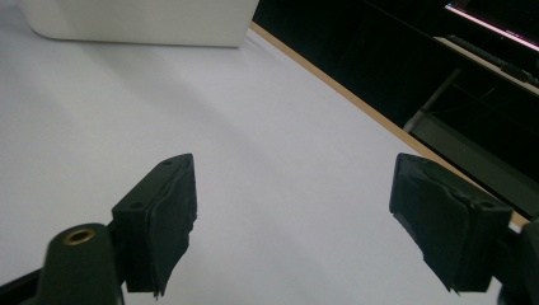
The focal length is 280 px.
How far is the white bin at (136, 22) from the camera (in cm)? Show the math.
Physical span ≈ 25.3 cm
Edge pixels: (28, 24), (249, 24)
Span in the image = 249 − 28 = 221 px
Depth = focal length × physical span / span in the image = 280 × 25.3 / 221 = 32.1 cm
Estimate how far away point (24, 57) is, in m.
0.239
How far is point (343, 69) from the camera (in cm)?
159.8
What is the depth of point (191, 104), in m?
0.279
